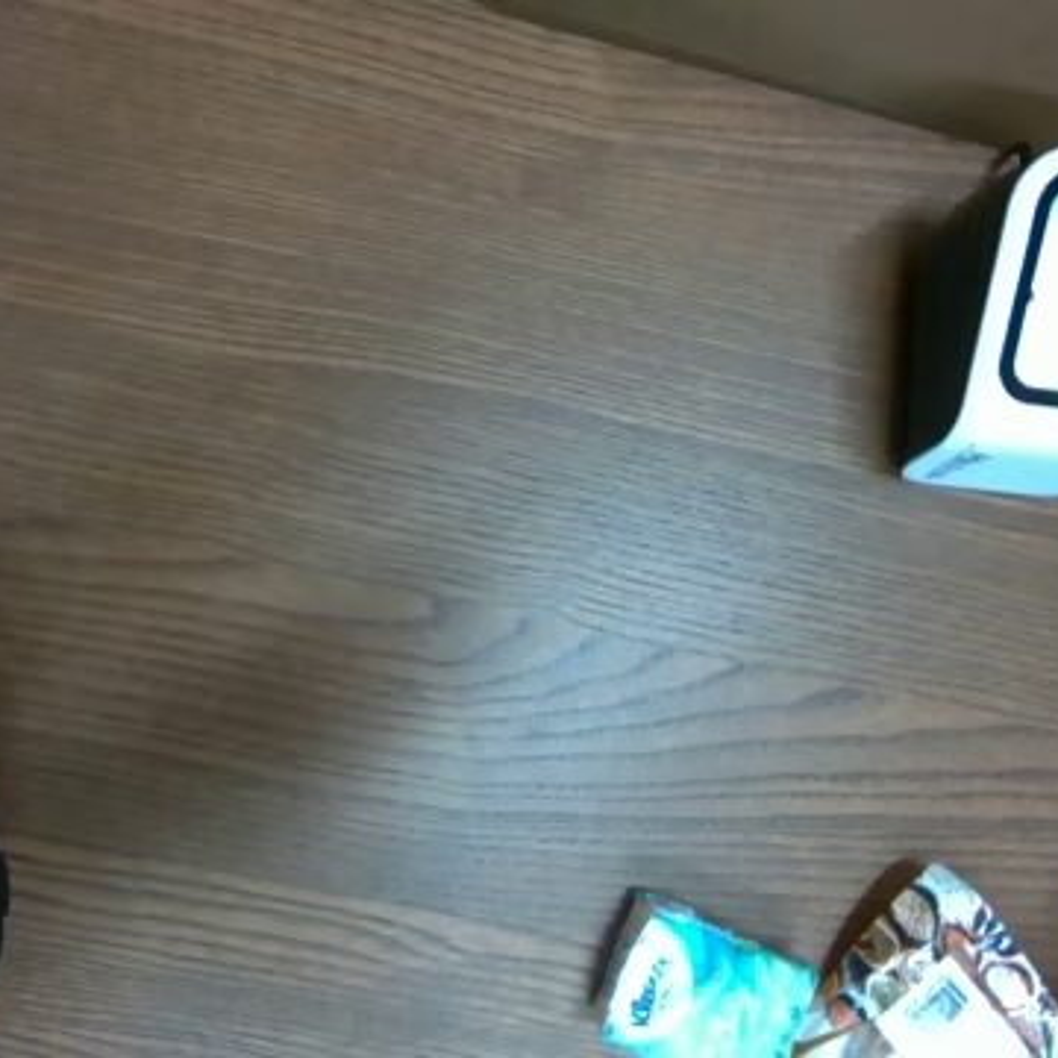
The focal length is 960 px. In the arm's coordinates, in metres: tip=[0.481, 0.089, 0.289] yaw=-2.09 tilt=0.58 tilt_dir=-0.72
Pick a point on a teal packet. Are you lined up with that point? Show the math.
Teal packet: at (703, 997)
Spot straight below the gripper: (391, 693)
Error right in the picture ≈ 0.118 m
Error up in the picture ≈ -0.112 m
Picture right, in the arm's axes = (cos(yaw), sin(yaw)) = (cos(-2.09), sin(-2.09)) = (-0.496, -0.868)
Picture up, in the arm's axes = (-sin(yaw), cos(yaw)) = (0.868, -0.496)
Move = error right × picture right + error up × picture up = 0.118 × (-0.496, -0.868) + (-0.112) × (0.868, -0.496) = (-0.156, -0.047) m
Goal = tip + move = (0.481, 0.089) + (-0.156, -0.047) = (0.325, 0.042) m
Distance to move = √((-0.156)² + (-0.047)²) = 0.163 m
Lined up (within 0.02 m)? 0.163 ≥ 0.02, so no
